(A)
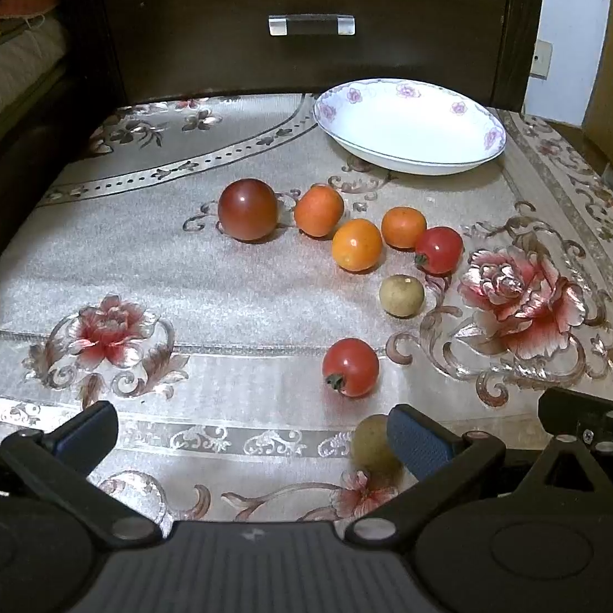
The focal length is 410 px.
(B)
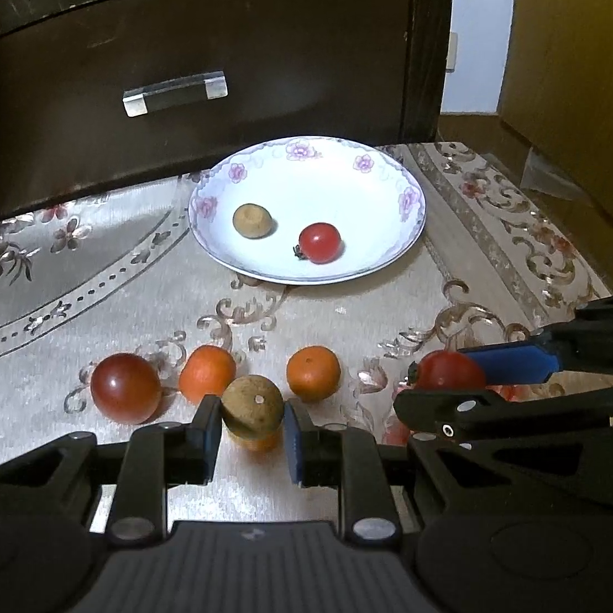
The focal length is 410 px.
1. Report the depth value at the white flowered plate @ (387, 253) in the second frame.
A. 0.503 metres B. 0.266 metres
B
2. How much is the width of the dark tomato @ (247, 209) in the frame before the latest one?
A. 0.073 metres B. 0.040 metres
B
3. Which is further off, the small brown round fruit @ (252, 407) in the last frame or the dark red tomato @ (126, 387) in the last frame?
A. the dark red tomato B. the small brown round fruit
A
